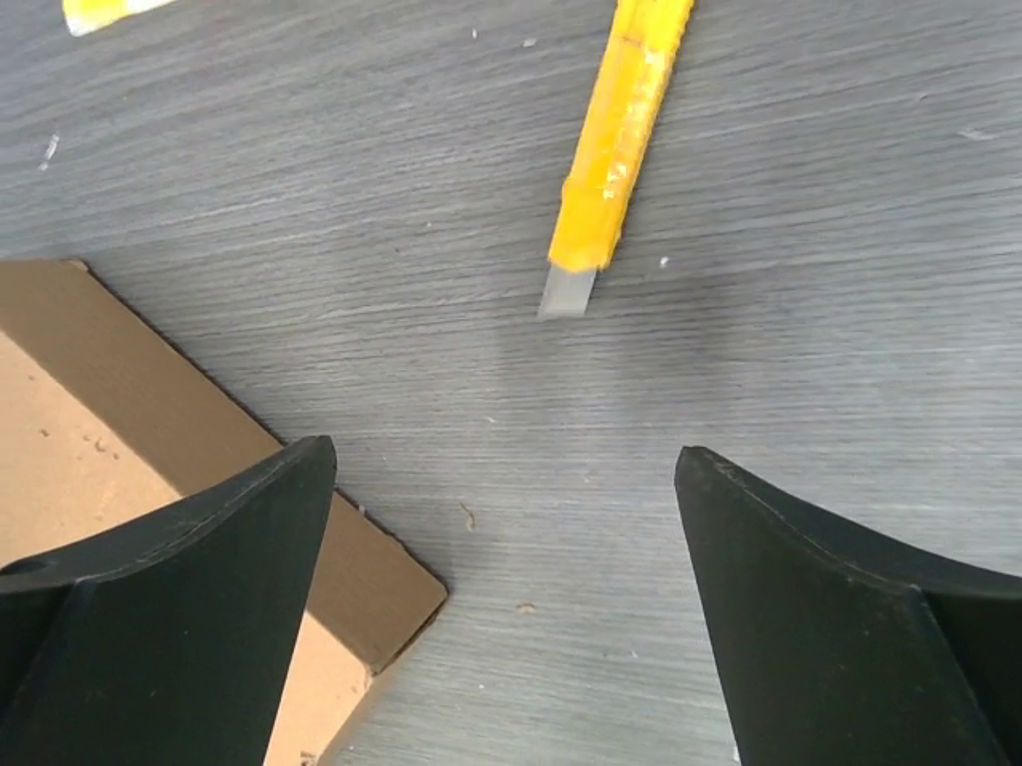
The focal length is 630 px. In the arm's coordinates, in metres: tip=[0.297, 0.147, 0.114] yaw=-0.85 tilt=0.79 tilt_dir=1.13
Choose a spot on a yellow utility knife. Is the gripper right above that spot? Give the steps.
Yellow utility knife: pixel (618, 128)
Spot straight below the gripper: (599, 392)
Gap right in the picture: about 0.008 m
Gap up in the picture: about 0.090 m
Picture right, in the arm's axes = (cos(yaw), sin(yaw)) = (cos(-0.85), sin(-0.85)) = (0.660, -0.751)
Picture up, in the arm's axes = (-sin(yaw), cos(yaw)) = (0.751, 0.660)
Move = gap right * picture right + gap up * picture up = 0.008 * (0.660, -0.751) + 0.090 * (0.751, 0.660) = (0.073, 0.053) m
New position = tip + move = (0.297, 0.147) + (0.073, 0.053) = (0.370, 0.200) m
Distance to move = sqrt(0.073^2 + 0.053^2) = 0.090 m
Lined up (within 0.02 m)? 0.090 >= 0.02, so no
